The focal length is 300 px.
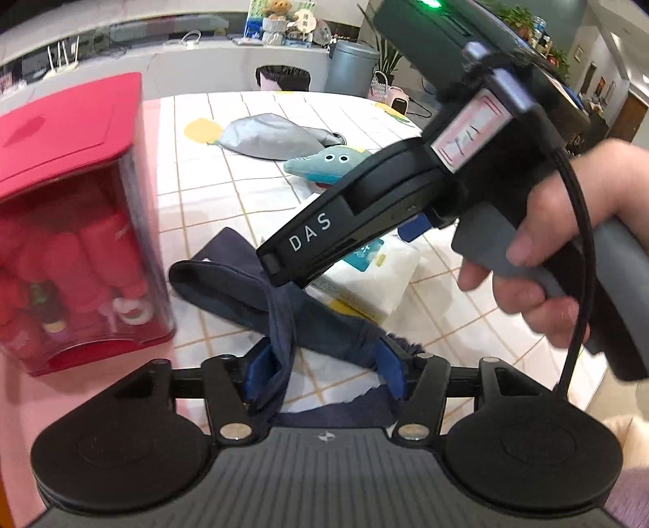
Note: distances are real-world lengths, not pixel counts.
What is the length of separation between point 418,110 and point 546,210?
86.64 inches

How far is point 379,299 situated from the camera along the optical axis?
19.9cm

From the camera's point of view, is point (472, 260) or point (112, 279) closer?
point (112, 279)

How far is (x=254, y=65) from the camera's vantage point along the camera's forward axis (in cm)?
125.8

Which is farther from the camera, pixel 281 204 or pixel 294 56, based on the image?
pixel 294 56

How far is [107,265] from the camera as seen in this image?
0.323ft

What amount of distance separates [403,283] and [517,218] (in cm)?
11.8

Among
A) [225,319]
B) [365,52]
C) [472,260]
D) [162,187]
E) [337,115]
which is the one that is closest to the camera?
[472,260]

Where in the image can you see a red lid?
[74,128]

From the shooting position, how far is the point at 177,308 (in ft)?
0.559

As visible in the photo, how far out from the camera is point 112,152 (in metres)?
0.072

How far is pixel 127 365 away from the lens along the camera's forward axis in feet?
0.459

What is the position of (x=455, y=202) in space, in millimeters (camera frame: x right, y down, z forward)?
(55, -29, 119)

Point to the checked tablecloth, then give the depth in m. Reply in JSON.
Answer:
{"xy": [203, 179], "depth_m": 0.255}

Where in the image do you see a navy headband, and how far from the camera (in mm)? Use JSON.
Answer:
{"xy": [227, 280], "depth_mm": 175}

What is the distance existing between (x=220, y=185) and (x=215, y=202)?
2.3 cm

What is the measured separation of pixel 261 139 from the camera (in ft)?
0.936

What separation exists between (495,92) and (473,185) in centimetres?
3.9

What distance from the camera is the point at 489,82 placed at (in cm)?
7.1

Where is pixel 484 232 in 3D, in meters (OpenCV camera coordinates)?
(0.067, -0.016, 0.115)
